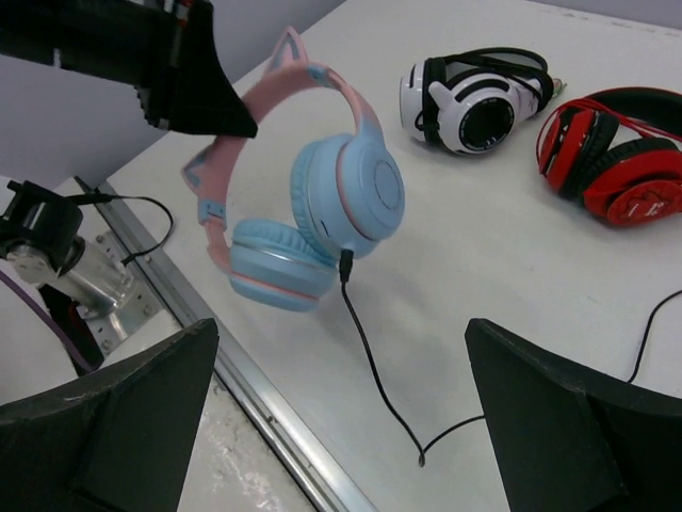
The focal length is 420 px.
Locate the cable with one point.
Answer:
[372,363]

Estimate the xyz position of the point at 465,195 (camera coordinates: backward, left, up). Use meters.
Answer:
(-0.492, -0.140, 0.075)

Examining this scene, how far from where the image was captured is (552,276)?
41.0cm

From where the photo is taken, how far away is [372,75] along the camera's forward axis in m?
0.672

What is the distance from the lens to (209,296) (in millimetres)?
512

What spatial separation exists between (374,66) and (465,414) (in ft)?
1.825

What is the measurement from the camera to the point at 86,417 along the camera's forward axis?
3.02 inches

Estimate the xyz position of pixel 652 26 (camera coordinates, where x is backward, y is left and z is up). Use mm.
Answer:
(-568, -419, 319)

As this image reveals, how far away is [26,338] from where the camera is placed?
1.803 feet

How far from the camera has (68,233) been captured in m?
0.448

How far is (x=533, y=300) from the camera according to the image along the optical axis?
1.320ft

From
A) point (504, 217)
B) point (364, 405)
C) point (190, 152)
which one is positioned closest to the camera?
point (364, 405)

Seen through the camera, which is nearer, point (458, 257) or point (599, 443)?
point (599, 443)

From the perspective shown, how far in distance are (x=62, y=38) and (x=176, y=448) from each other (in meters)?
0.279

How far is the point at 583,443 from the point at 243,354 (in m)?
0.411

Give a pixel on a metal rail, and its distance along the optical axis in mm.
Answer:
[264, 398], 421 mm

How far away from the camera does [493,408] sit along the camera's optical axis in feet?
0.416

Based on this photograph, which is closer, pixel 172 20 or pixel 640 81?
pixel 172 20

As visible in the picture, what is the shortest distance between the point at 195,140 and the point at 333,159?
0.500 m
